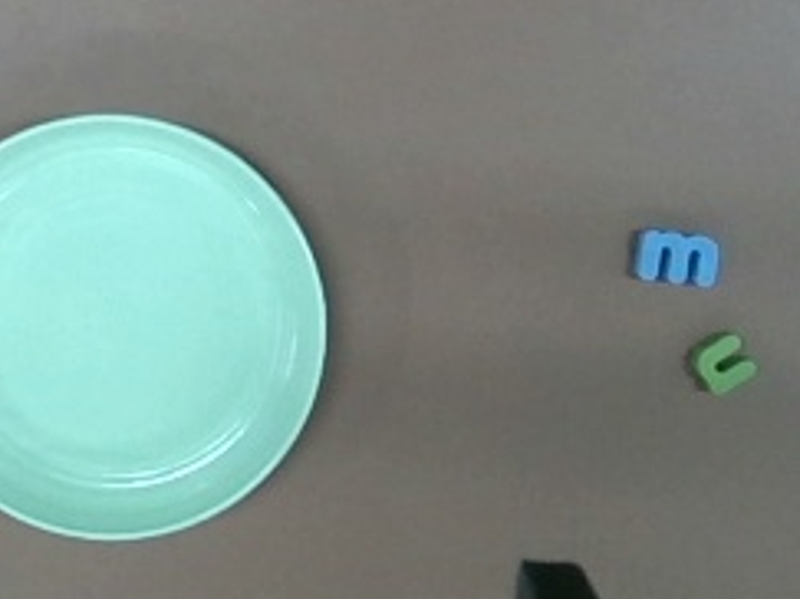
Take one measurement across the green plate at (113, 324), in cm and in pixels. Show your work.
True size: about 19.9 cm
Opposite edges: (110, 116), (110, 541)
Apparent size = 541 - 116 = 425 px
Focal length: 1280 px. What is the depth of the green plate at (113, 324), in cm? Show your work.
Depth = focal length * true size / apparent size = 1280 * 19.9 / 425 = 59.9 cm
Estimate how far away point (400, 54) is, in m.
0.603
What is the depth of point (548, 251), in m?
0.609
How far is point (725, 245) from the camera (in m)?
0.608
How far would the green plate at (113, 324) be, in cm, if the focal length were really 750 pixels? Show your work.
Depth = focal length * true size / apparent size = 750 * 19.9 / 425 = 35.1 cm
